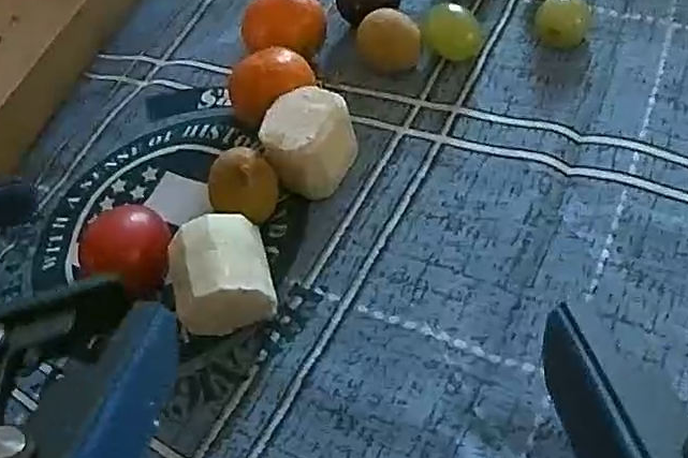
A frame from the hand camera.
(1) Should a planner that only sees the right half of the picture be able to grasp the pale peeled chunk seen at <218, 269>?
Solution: No.
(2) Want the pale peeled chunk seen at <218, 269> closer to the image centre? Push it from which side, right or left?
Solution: Left.
